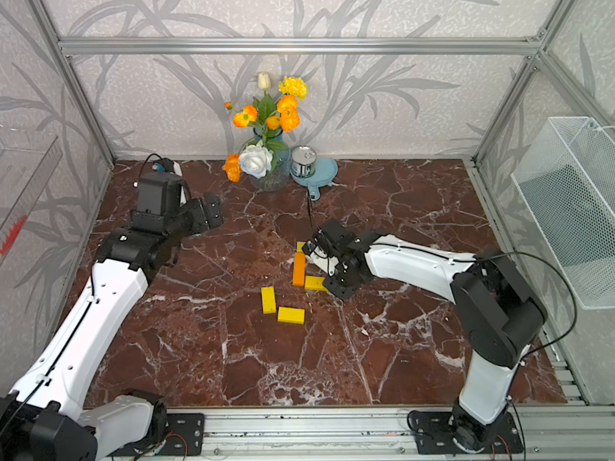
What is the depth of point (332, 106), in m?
1.136
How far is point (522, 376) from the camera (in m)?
0.824
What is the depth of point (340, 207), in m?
1.115
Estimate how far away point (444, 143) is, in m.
1.243
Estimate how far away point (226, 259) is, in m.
1.008
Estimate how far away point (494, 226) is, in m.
1.095
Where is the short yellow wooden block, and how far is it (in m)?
(286, 314), 0.903 m
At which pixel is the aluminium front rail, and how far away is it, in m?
(590, 434), 0.764 m
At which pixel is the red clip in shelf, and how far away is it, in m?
(13, 233), 0.669 m
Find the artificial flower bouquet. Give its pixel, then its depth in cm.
(277, 110), 78.6 cm
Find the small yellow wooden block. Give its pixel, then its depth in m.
(268, 293), 0.931 m
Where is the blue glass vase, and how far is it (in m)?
(267, 139), 1.016 m
